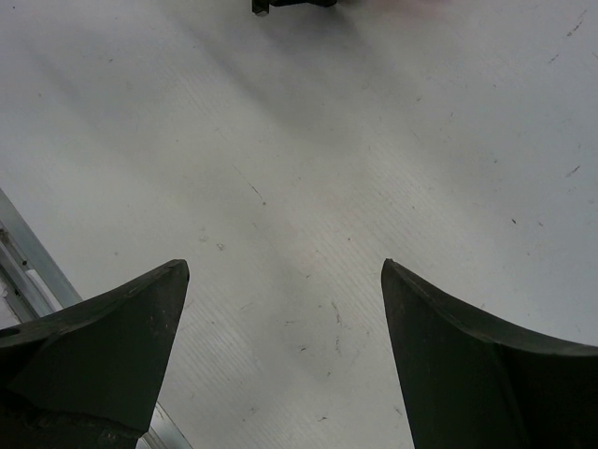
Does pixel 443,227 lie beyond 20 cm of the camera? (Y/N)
Y.
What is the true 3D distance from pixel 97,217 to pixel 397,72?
Best guess: 27.7 cm.
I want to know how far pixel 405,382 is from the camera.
About 11.9 cm from the camera.
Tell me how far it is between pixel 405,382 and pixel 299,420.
About 17.2 cm apart.
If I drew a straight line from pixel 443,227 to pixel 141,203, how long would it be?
About 24.1 cm.
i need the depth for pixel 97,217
I'd estimate 28.8 cm.
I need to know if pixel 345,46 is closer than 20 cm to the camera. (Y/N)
N.
